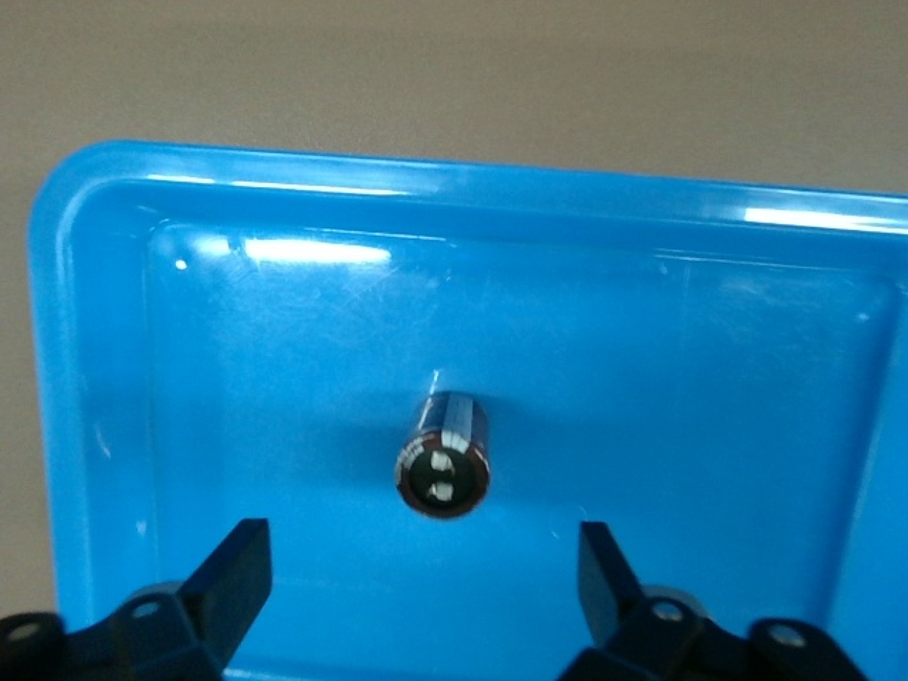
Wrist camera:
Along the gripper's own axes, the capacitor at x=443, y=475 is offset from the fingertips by 0.01 m right, 0.02 m up and 0.01 m forward.
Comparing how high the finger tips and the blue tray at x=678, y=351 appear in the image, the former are lower.
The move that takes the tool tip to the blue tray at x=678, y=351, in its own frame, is 0.09 m right, 0.06 m up and 0.05 m forward.
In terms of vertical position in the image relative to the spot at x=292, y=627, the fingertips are further up.
